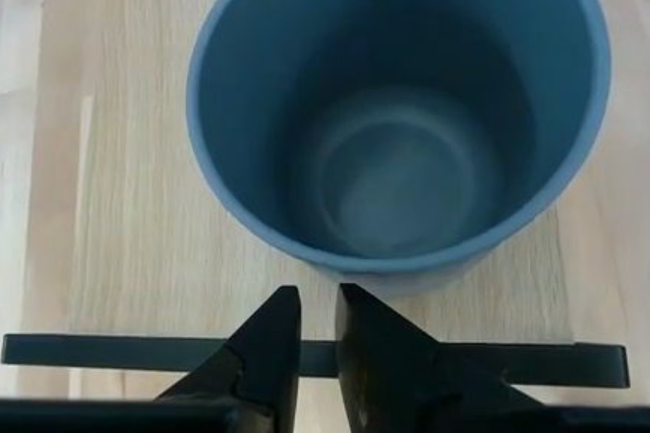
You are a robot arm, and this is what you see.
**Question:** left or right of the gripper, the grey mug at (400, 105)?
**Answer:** right

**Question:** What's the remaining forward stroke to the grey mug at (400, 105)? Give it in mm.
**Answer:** 88 millimetres

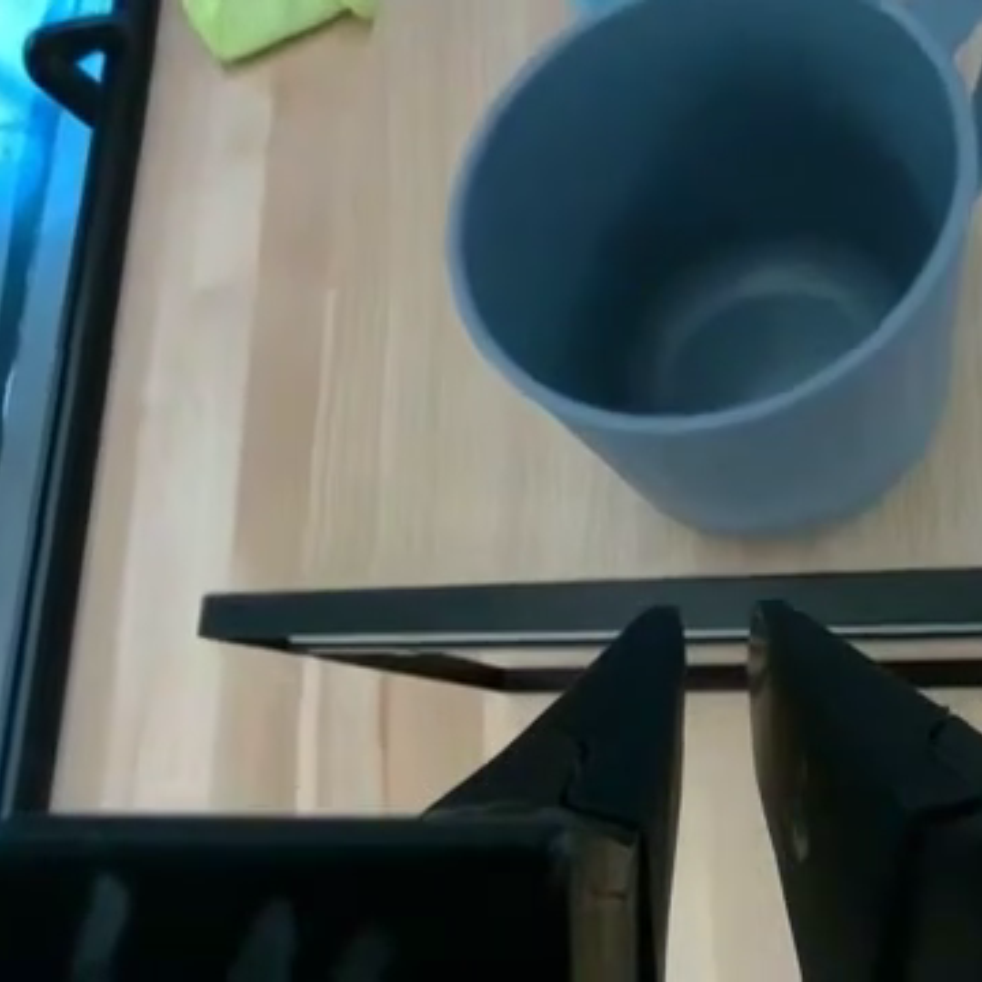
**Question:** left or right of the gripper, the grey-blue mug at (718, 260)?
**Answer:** right

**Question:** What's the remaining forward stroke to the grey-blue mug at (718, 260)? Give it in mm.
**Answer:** 135 millimetres

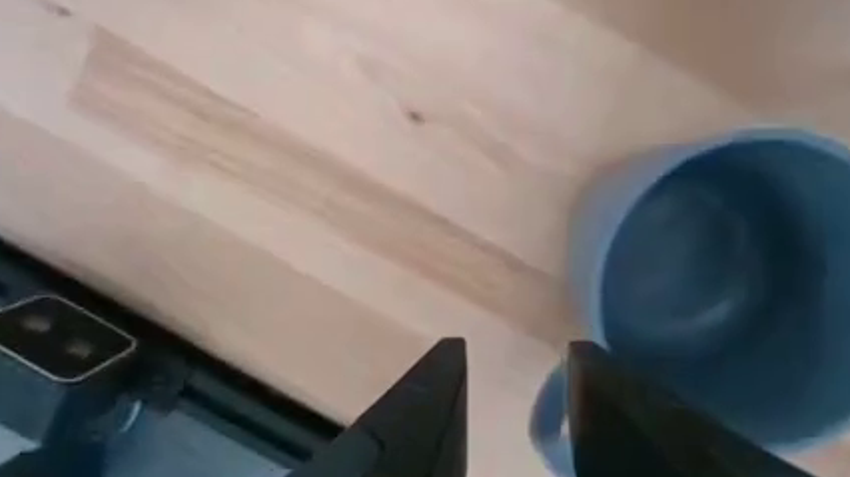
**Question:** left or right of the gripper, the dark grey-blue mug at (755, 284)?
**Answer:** right

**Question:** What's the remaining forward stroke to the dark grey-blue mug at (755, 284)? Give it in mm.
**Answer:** 137 millimetres

